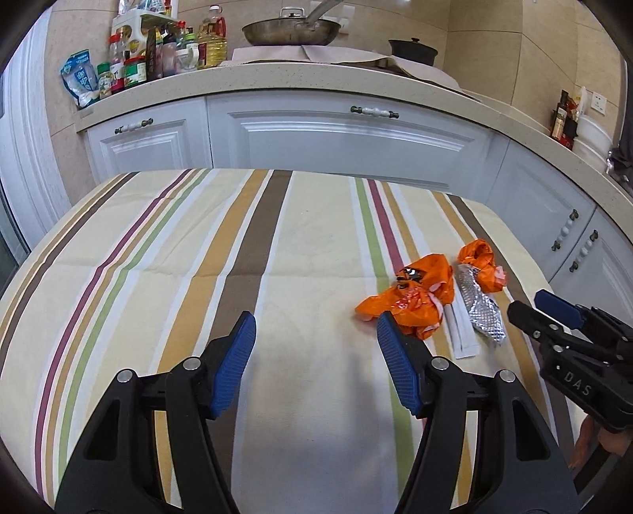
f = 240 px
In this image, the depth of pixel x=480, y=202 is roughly 65.7 cm.
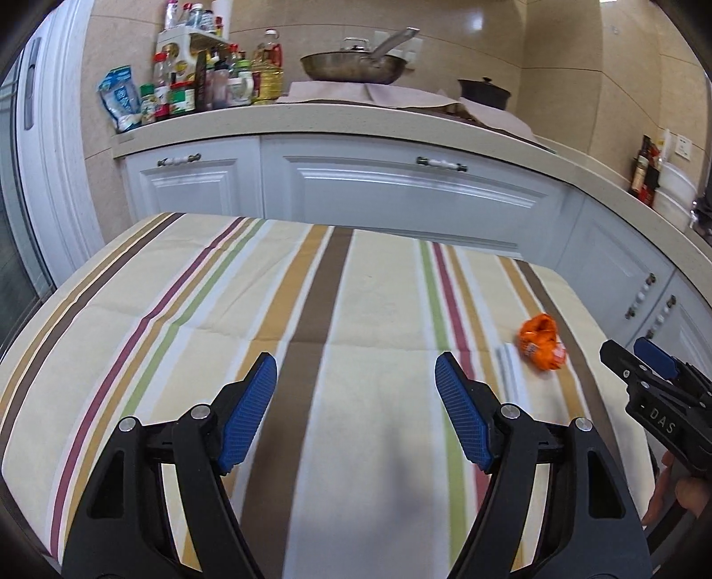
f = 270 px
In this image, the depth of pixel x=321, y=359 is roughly 21.4 cm.
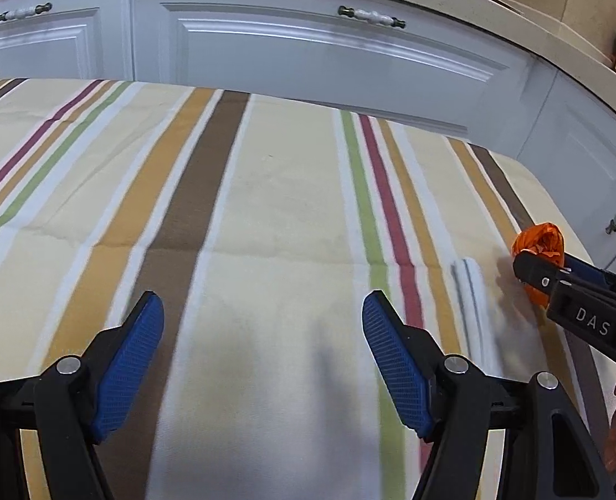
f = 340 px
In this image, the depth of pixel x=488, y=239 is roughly 24.6 cm.
